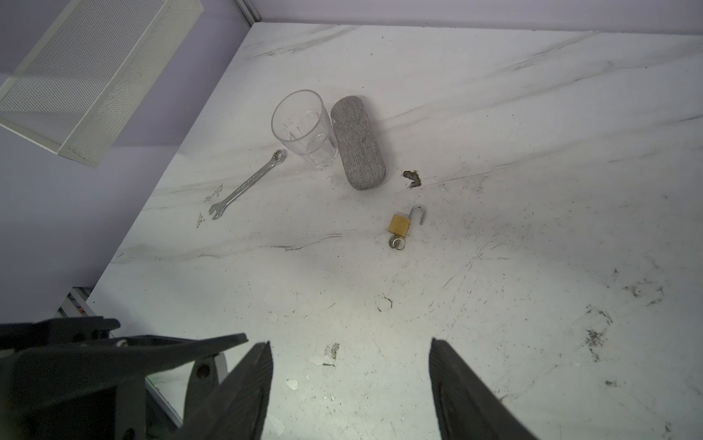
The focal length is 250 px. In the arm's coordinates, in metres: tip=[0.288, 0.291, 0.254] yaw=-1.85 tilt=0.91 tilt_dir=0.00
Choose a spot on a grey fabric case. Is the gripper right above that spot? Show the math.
Grey fabric case: pixel (360, 143)
Going straight down, the gripper lands at: (409, 332)
Gap right in the image ≈ -0.043 m
Gap up in the image ≈ 0.240 m
Image right, in the arm's axes = (cos(yaw), sin(yaw)) = (cos(-1.85), sin(-1.85)) = (-0.276, -0.961)
Image up, in the arm's axes = (-sin(yaw), cos(yaw)) = (0.961, -0.276)
Move = gap right × image right + gap up × image up = -0.043 × (-0.276, -0.961) + 0.240 × (0.961, -0.276) = (0.243, -0.025) m
Target = tip + move = (0.288, 0.291) + (0.243, -0.025) = (0.531, 0.266) m
Length of the move = √(0.243² + (-0.025)²) = 0.244 m
Lined up (within 0.02 m)? 0.244 ≥ 0.02, so no
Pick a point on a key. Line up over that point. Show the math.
Key: pixel (396, 243)
Going straight down, the gripper lands at: (409, 332)
Gap right in the image ≈ -0.006 m
Gap up in the image ≈ 0.104 m
Image right, in the arm's axes = (cos(yaw), sin(yaw)) = (cos(-1.85), sin(-1.85)) = (-0.276, -0.961)
Image up, in the arm's axes = (-sin(yaw), cos(yaw)) = (0.961, -0.276)
Move = gap right × image right + gap up × image up = -0.006 × (-0.276, -0.961) + 0.104 × (0.961, -0.276) = (0.102, -0.023) m
Target = tip + move = (0.288, 0.291) + (0.102, -0.023) = (0.390, 0.268) m
Length of the move = √(0.102² + (-0.023)²) = 0.105 m
Lined up before the move (within 0.02 m)? 0.105 ≥ 0.02, so no
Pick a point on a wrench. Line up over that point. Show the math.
Wrench: pixel (246, 185)
Going straight down, the gripper lands at: (409, 332)
Gap right in the image ≈ -0.270 m
Gap up in the image ≈ 0.231 m
Image right, in the arm's axes = (cos(yaw), sin(yaw)) = (cos(-1.85), sin(-1.85)) = (-0.276, -0.961)
Image up, in the arm's axes = (-sin(yaw), cos(yaw)) = (0.961, -0.276)
Move = gap right × image right + gap up × image up = -0.270 × (-0.276, -0.961) + 0.231 × (0.961, -0.276) = (0.297, 0.196) m
Target = tip + move = (0.288, 0.291) + (0.297, 0.196) = (0.585, 0.487) m
Length of the move = √(0.297² + 0.196²) = 0.356 m
Lined up before the move (within 0.02 m)? 0.356 ≥ 0.02, so no
